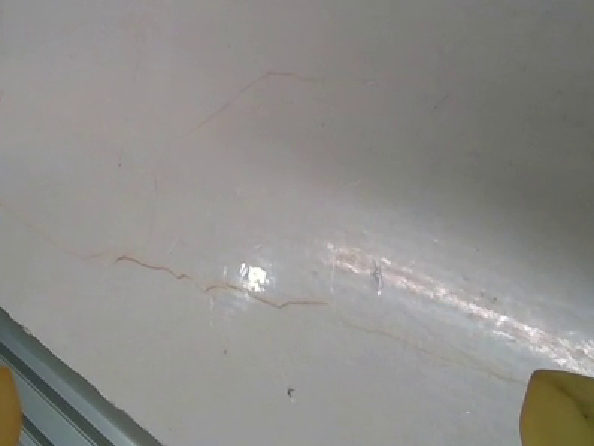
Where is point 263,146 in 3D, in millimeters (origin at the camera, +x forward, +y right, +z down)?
(168, -10, -22)

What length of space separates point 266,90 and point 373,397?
3.48 inches

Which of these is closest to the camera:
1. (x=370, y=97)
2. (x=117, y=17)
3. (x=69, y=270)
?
(x=370, y=97)

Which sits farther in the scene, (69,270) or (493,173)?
(69,270)

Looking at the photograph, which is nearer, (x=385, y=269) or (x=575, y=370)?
(x=575, y=370)

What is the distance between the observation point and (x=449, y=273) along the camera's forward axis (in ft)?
0.46

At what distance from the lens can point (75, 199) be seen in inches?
9.22

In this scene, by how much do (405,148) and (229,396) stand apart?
104mm

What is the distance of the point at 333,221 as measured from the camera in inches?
6.19

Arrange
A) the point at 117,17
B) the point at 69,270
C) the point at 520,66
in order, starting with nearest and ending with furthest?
the point at 520,66, the point at 117,17, the point at 69,270

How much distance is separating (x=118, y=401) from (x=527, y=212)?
181 mm

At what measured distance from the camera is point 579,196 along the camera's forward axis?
4.70 inches

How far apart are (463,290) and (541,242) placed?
21 mm

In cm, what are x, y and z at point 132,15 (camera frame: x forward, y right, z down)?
(19.4, -5.6, -7.1)

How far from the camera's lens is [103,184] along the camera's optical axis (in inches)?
8.65

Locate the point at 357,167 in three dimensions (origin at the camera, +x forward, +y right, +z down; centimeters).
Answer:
(15.0, 1.5, -1.4)

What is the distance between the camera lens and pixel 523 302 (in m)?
0.13

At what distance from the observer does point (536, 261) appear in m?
0.13

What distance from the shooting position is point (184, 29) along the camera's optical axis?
179 millimetres

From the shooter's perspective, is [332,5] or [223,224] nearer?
[332,5]

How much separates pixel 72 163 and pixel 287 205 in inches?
4.39

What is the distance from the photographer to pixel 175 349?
0.21 meters
